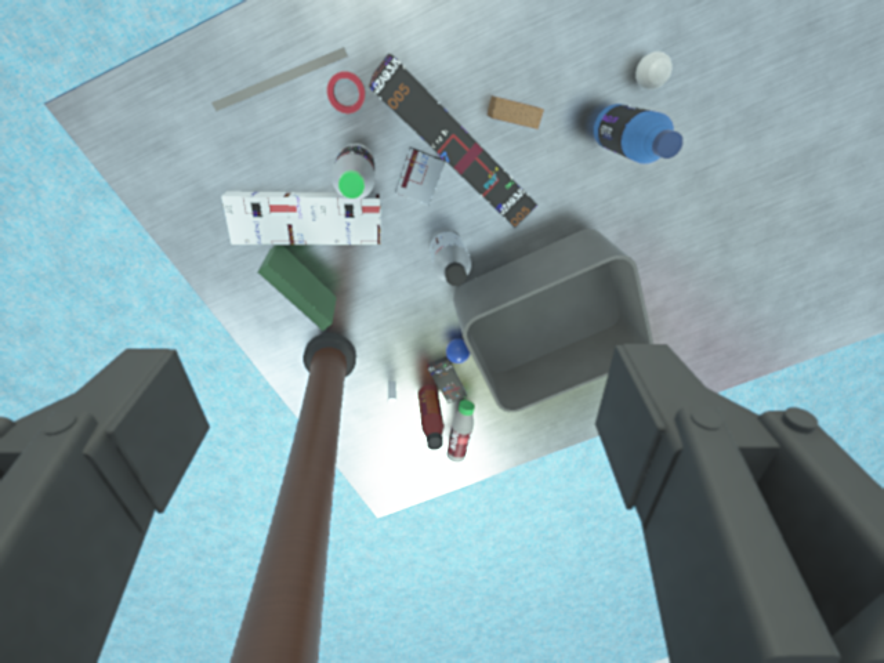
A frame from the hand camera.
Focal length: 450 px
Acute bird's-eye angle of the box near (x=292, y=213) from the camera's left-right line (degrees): 2 degrees
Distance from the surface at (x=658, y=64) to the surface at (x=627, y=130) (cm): 10.3 cm
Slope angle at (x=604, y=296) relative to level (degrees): 0 degrees
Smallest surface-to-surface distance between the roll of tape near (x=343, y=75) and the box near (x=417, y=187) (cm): 8.0 cm
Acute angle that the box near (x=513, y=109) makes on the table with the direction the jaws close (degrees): 13 degrees
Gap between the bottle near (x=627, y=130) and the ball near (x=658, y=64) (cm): 2.5 cm
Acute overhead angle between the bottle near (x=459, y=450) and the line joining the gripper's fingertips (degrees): 81 degrees
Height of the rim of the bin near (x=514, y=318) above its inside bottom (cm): 10.5 cm
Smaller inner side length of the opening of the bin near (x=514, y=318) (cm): 19.6 cm
